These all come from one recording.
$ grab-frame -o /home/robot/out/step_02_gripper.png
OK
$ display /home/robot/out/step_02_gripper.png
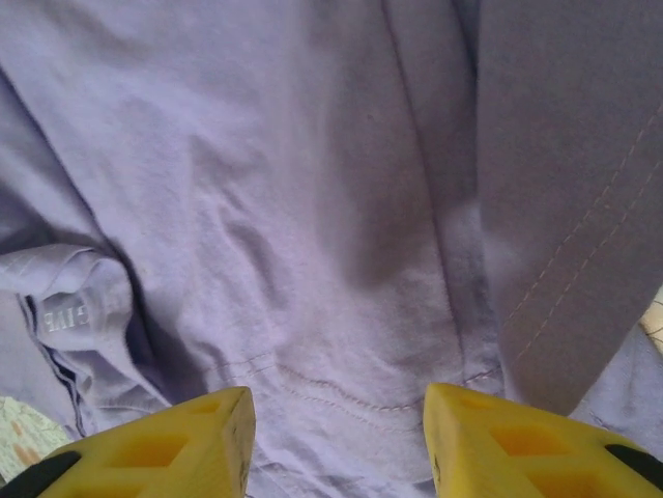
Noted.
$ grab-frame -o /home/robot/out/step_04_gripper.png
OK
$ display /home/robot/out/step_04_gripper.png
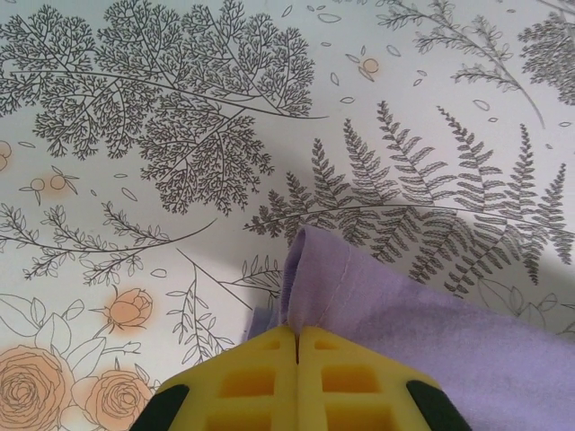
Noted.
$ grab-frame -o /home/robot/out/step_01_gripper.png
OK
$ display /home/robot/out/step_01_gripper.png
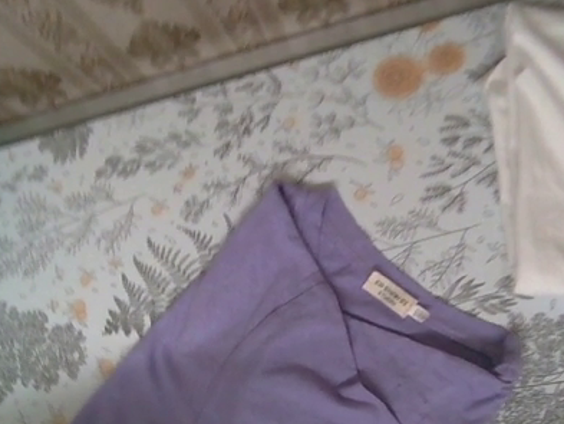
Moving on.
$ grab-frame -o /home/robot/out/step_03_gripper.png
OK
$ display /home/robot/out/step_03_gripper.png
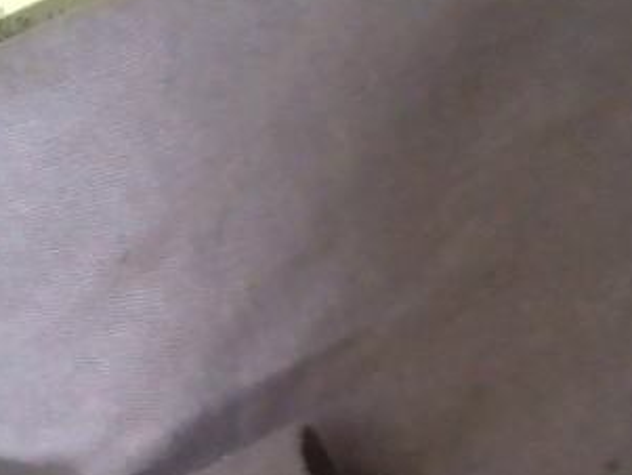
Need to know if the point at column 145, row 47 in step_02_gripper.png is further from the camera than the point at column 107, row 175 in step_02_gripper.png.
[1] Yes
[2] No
2
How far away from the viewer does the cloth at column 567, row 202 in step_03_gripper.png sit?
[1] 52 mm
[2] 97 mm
2
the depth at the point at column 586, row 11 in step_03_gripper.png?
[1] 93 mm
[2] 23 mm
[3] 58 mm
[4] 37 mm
1
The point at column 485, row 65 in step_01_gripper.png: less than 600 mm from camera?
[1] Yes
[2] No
1
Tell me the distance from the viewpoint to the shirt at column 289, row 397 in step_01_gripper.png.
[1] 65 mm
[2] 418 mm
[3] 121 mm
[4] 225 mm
2
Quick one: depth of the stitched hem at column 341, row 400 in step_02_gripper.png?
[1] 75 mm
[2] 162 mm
2
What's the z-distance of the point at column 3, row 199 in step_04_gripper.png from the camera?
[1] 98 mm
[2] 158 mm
2
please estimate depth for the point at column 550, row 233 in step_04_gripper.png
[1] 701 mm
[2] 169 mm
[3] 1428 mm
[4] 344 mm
2
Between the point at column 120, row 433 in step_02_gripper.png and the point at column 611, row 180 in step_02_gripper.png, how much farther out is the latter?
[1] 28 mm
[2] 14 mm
1
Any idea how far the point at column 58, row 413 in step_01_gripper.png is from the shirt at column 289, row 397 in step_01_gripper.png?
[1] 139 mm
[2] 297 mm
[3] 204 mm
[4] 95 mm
3
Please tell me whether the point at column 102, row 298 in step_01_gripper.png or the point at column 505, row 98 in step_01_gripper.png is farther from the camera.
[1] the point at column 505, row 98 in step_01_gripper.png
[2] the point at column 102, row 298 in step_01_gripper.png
2
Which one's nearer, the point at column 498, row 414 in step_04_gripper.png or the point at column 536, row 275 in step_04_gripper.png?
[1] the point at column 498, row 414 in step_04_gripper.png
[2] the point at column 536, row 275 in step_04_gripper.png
1
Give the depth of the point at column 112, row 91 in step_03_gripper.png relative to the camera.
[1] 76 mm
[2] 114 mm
2
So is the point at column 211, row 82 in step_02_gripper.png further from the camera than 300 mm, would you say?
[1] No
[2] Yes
1
